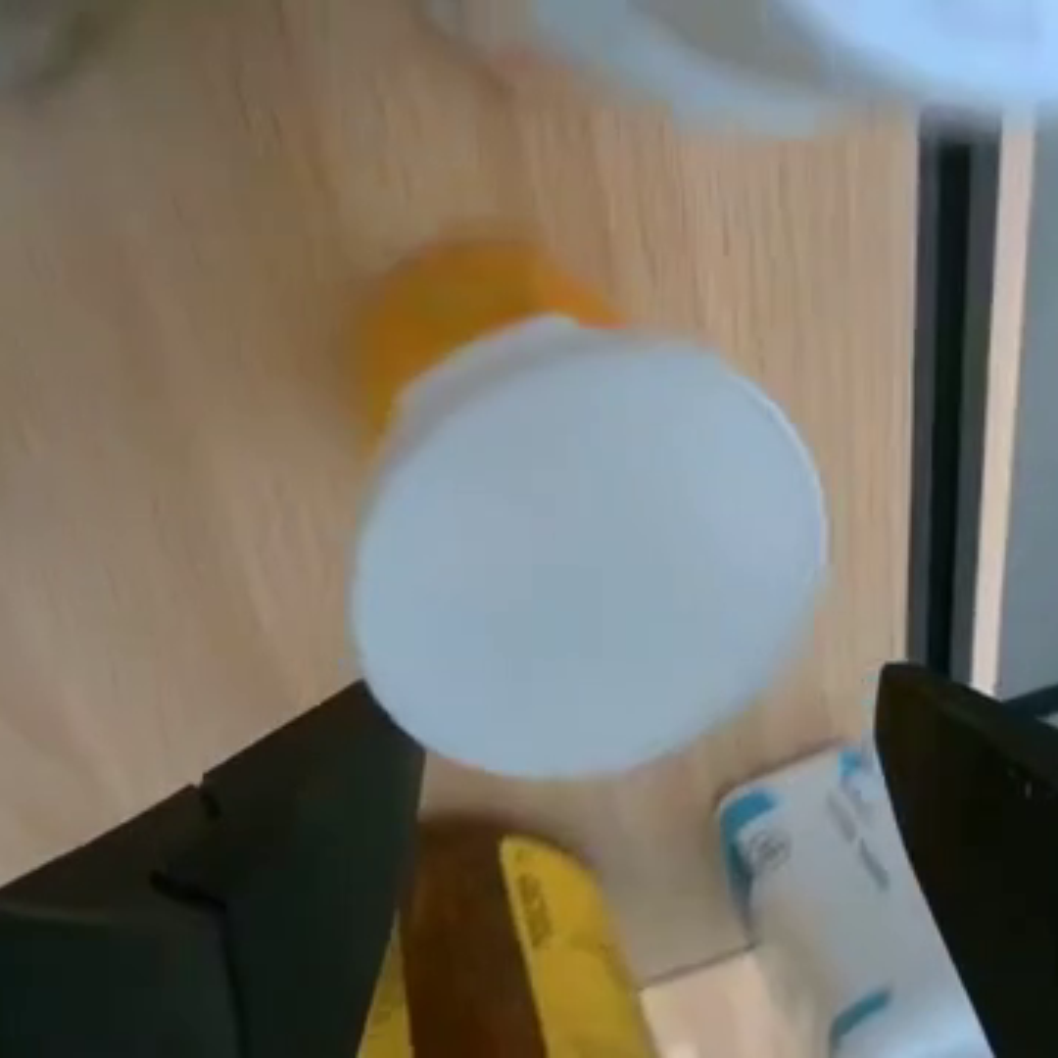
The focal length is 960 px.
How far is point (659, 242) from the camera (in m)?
0.14
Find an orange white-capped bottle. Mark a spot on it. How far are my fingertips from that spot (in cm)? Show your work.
Where the fingertips would meet: pixel (668, 695), depth ≈ 10.9 cm
Orange white-capped bottle: pixel (586, 551), depth ≈ 8.3 cm
Ahead = object depth - fingertip depth = 8.3 - 10.9 = -2.6 cm
Right of the fingertips ≈ -1.0 cm
Down from the fingertips ≈ -1.7 cm
Distance = sqrt(ahead^2 + right^2 + down^2) = sqrt((-2.6)^2 + (-1.0)^2 + (-1.7)^2) = 3.3 cm
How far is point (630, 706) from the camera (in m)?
0.09
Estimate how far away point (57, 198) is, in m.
0.12
